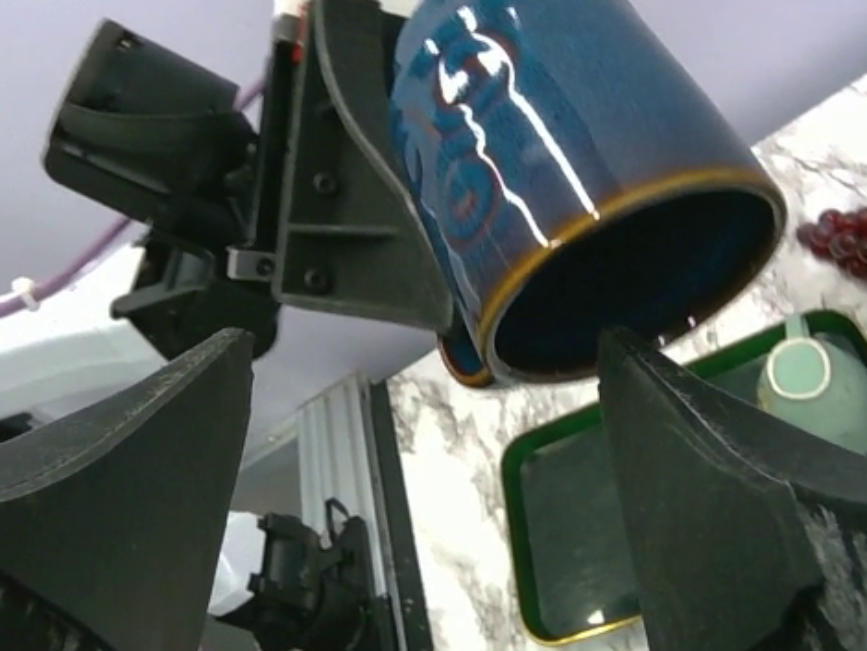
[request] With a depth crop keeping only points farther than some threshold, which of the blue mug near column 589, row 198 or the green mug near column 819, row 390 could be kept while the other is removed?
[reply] the green mug
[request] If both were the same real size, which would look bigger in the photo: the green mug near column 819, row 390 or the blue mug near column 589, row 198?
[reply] the blue mug
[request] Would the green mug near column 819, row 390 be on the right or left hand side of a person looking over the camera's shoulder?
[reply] right
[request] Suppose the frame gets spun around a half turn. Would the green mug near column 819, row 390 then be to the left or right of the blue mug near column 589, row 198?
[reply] left
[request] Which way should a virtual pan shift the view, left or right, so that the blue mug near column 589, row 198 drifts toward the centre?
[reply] right
